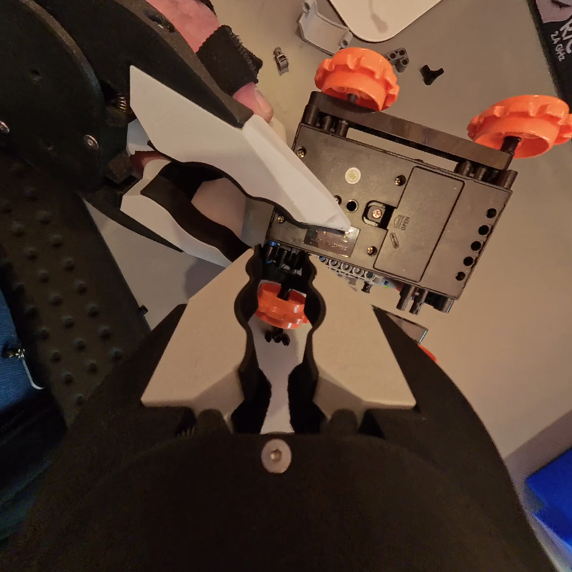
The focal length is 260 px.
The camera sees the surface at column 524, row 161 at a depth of 9.1 inches.
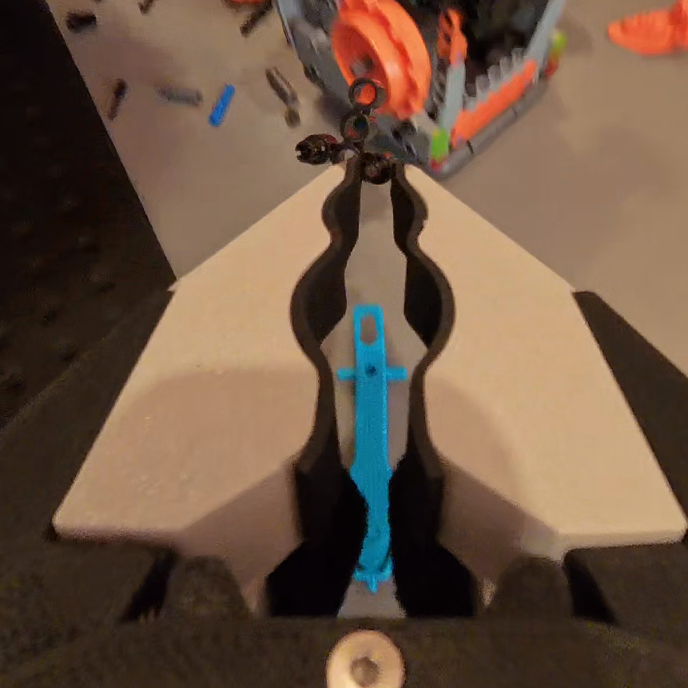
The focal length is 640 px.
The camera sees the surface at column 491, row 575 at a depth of 3.1 inches.
